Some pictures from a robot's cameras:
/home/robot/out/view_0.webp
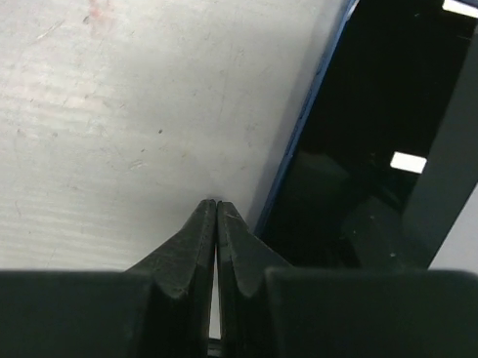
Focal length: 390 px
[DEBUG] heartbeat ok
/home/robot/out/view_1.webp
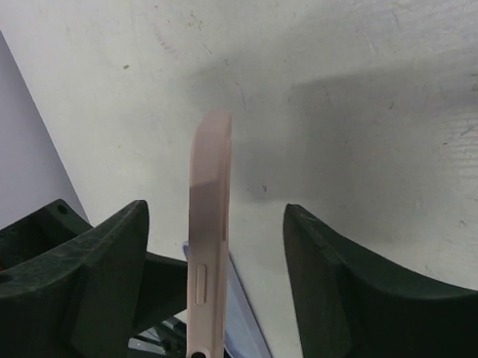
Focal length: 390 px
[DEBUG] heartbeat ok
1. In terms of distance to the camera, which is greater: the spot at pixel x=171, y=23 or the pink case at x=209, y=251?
spot at pixel x=171, y=23
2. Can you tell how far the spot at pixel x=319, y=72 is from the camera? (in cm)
20.5
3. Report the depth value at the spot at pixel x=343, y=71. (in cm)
19.4
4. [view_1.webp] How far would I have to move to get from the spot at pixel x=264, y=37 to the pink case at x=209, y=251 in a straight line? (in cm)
13.7
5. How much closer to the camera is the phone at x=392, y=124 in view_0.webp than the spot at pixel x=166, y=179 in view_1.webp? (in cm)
26.6
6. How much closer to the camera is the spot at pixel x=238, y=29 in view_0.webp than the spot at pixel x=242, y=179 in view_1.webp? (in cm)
17.4
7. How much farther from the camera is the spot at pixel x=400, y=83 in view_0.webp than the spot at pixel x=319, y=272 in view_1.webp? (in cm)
3.2
